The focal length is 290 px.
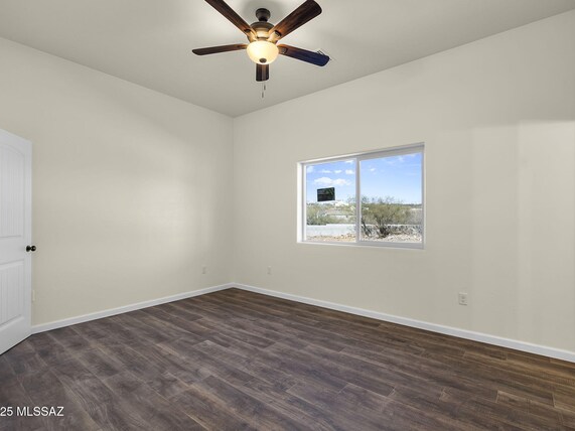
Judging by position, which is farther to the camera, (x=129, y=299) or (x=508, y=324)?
(x=129, y=299)

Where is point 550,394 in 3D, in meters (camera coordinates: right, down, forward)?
(1.81, 1.23, 1.95)

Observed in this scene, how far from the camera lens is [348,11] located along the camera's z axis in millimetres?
2496

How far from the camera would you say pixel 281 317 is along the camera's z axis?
3.59 meters

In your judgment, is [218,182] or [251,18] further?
[218,182]

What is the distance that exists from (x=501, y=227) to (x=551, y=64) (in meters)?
1.46

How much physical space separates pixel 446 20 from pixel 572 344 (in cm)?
299

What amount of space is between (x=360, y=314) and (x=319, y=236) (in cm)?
125

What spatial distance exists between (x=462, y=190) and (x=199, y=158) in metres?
3.71

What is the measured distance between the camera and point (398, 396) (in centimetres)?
197

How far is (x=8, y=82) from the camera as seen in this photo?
3032mm

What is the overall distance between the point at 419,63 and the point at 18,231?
4.45 metres

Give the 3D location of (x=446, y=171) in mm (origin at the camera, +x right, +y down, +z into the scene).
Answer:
(1678, -460, 3030)

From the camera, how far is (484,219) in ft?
9.15

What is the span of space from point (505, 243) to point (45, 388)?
3.91m

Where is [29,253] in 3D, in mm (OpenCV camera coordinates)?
(-2607, 384, 3086)

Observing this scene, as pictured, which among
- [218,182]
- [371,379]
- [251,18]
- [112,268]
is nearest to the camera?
[371,379]

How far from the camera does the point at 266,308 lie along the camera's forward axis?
156 inches

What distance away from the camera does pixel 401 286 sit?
3.29 metres

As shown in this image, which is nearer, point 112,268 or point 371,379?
point 371,379

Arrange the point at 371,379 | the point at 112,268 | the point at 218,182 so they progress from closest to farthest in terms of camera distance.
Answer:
the point at 371,379 < the point at 112,268 < the point at 218,182

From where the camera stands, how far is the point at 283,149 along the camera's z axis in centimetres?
453

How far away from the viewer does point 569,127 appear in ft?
7.89
